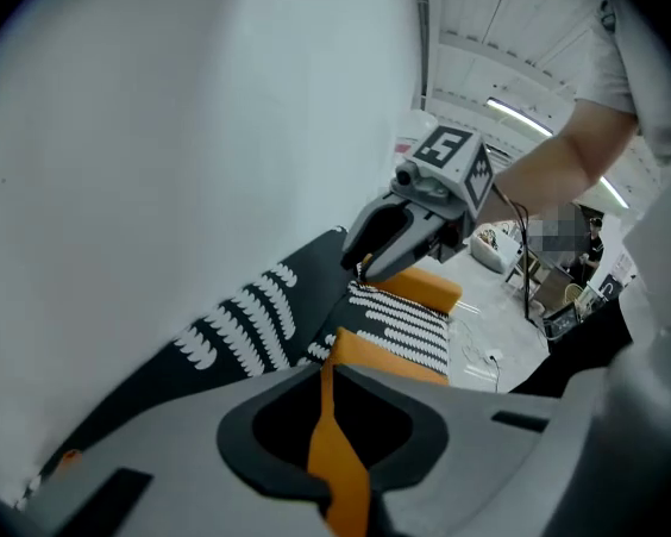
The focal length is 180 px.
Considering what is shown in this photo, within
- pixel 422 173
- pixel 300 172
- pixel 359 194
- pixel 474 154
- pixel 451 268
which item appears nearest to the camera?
pixel 474 154

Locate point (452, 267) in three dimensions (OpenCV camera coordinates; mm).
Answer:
(1766, -35, 2455)

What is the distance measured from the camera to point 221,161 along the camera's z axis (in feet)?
0.773

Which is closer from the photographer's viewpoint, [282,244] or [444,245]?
[444,245]

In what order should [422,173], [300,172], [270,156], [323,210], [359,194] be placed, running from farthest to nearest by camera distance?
1. [359,194]
2. [323,210]
3. [300,172]
4. [270,156]
5. [422,173]

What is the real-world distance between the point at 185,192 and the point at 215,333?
0.805 feet

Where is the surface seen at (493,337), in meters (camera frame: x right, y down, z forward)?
(1.539, 0.646, 1.357)

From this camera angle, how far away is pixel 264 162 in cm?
32.0

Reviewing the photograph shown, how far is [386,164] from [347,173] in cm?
61.8

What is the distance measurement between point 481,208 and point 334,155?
0.539m

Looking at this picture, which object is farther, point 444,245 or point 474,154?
point 444,245

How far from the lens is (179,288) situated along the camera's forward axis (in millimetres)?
235

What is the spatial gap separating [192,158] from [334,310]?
27.53 inches

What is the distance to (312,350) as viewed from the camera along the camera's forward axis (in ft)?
1.928

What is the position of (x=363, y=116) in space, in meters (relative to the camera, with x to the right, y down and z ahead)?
(0.124, -0.660, 0.649)

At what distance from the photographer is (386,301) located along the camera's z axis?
0.842 meters

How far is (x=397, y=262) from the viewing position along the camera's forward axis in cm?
17.2

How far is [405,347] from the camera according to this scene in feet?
2.106

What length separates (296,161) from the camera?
0.407 meters

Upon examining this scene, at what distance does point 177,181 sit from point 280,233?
0.938 ft

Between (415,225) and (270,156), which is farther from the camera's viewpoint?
(270,156)

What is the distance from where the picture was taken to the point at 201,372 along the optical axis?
0.789 feet

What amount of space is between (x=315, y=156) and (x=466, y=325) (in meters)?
1.812
